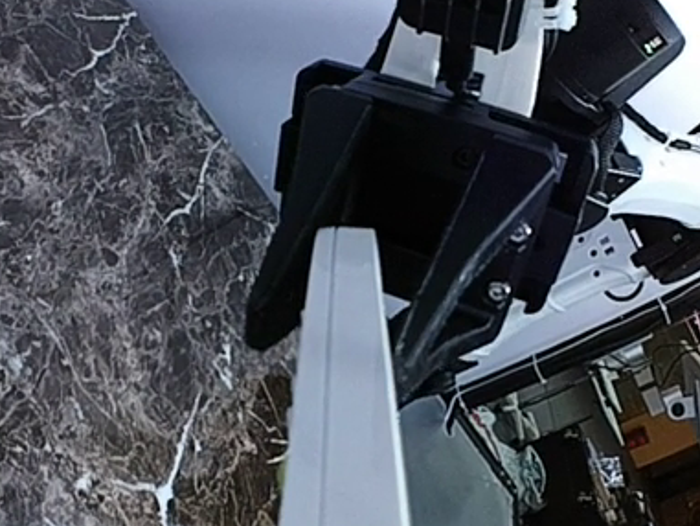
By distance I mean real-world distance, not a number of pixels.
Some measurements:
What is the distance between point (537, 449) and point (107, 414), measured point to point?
~3856 millimetres.
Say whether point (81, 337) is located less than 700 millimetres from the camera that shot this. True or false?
True.
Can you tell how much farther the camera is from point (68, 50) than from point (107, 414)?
~119 millimetres.
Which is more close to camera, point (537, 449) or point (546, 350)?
Point (546, 350).
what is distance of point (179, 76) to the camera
~664 millimetres.
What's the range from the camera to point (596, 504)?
~3275 millimetres.
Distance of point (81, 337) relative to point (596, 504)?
~3563 millimetres.
